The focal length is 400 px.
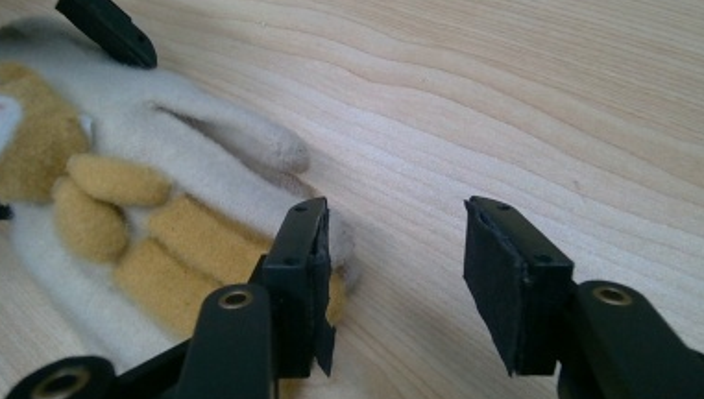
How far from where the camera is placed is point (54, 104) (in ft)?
0.432

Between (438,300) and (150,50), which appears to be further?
(150,50)

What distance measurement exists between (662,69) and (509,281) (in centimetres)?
15.0

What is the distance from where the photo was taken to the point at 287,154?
5.79 inches

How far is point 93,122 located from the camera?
13.8 centimetres

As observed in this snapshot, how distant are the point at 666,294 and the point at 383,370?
0.094 metres

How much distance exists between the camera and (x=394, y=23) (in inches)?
7.68

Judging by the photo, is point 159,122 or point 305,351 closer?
point 305,351

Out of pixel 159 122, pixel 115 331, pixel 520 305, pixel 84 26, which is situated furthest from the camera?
pixel 84 26

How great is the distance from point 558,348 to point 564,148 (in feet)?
0.343

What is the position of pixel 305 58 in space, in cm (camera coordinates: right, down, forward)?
(-2.2, -6.8, 19.4)

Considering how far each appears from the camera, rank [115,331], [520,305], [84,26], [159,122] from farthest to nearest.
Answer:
1. [84,26]
2. [159,122]
3. [115,331]
4. [520,305]

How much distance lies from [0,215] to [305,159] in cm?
10.6

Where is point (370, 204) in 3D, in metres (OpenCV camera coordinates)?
(0.007, 0.002, 0.154)

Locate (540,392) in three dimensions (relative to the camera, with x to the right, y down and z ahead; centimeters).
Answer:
(5.7, 5.8, 11.8)

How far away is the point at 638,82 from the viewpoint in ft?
0.527

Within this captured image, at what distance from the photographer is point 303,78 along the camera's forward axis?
0.618 ft

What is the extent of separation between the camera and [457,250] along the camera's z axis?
0.141 meters

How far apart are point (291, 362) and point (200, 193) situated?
7.8 centimetres

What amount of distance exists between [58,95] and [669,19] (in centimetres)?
24.6

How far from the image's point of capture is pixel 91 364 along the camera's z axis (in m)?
0.057

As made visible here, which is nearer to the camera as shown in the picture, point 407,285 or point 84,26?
point 407,285

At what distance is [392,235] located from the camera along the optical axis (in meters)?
0.148
